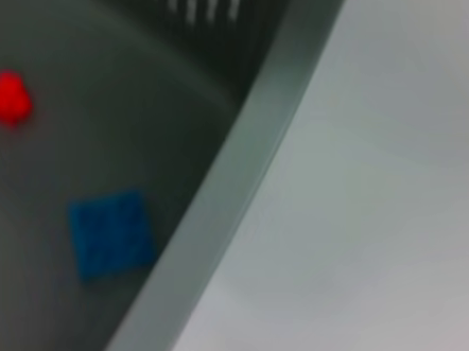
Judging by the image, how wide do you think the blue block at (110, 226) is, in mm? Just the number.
31
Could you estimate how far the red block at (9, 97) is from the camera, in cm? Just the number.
28
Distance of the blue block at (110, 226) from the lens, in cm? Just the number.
27
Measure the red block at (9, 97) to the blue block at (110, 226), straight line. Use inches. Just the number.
3
